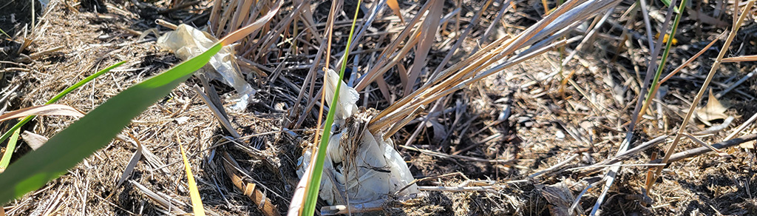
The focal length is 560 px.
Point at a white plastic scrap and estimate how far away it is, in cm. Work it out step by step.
Position in the image: (357, 159)
Edge pixels: (328, 71), (378, 202)
Size in the image = √((378 − 328)² + (202 − 71)²) = 140 px
Actual size ≈ 18.0 cm
Distance = focal length × actual size / size in the image = 560 × 18.0 / 140 = 72.0 cm
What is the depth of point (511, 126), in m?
0.99
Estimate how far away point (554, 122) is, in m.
0.99
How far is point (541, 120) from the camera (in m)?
1.00
